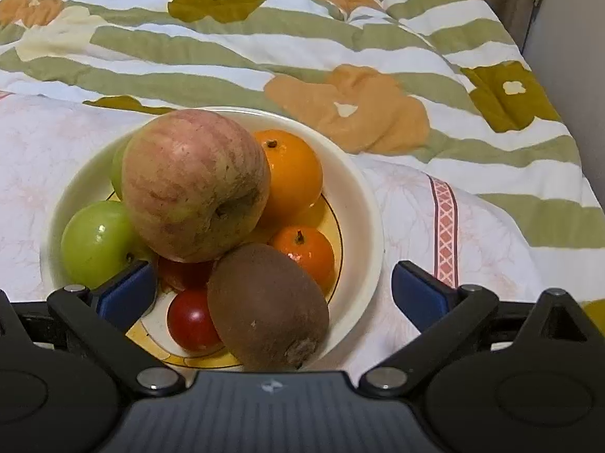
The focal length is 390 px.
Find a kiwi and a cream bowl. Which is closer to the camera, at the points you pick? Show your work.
Kiwi: pixel (267, 306), depth ≈ 15.1 cm
Cream bowl: pixel (362, 186), depth ≈ 23.4 cm
Depths: 15.1 < 23.4
Closer: kiwi
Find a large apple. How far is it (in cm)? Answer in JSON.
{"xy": [195, 184], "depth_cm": 15.1}
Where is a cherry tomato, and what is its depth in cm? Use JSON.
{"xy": [191, 319], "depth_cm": 17.8}
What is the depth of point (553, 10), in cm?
89.2
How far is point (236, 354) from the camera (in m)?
0.154
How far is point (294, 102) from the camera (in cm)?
63.1
